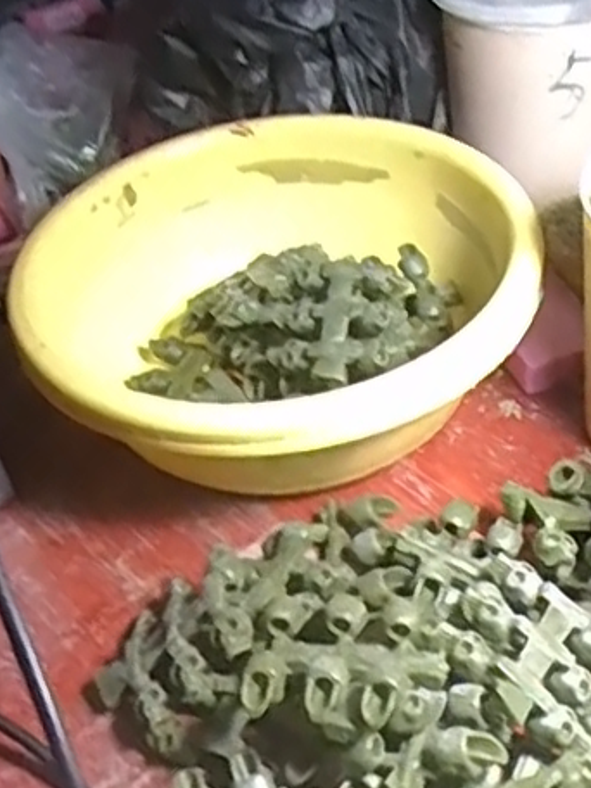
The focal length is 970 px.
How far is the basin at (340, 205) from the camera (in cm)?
45.6
